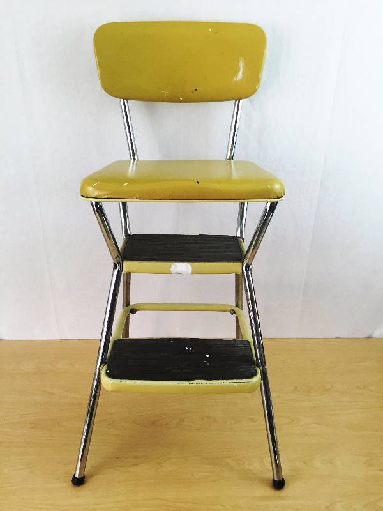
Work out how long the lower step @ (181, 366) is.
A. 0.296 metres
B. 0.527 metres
A

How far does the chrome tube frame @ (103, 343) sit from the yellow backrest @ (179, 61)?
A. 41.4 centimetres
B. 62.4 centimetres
B

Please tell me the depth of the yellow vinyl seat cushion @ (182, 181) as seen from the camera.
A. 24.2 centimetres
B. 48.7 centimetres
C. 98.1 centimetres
C

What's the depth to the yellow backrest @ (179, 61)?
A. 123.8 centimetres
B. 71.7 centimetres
A

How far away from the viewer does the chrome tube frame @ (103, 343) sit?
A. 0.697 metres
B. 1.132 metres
B

